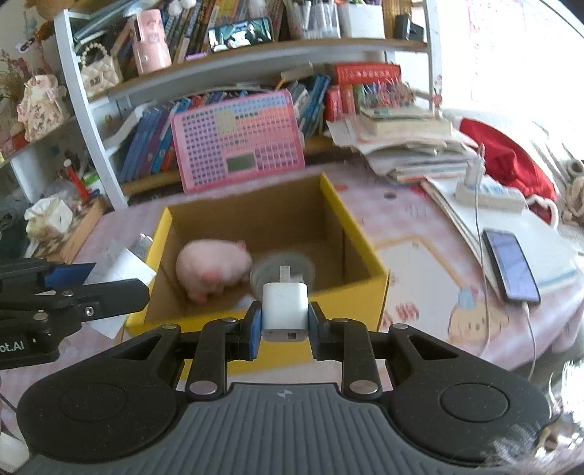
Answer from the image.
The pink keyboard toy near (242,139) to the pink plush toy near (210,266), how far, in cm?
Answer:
43.7
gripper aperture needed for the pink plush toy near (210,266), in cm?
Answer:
7.2
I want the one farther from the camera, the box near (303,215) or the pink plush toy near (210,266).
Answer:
box
